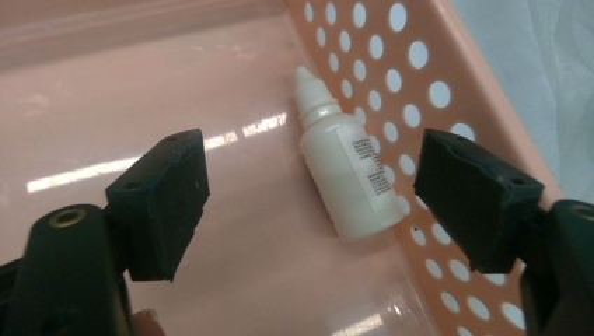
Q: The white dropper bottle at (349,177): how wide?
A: 0.029 meters
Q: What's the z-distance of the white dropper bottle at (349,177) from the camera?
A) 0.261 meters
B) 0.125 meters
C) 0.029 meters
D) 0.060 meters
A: B) 0.125 meters
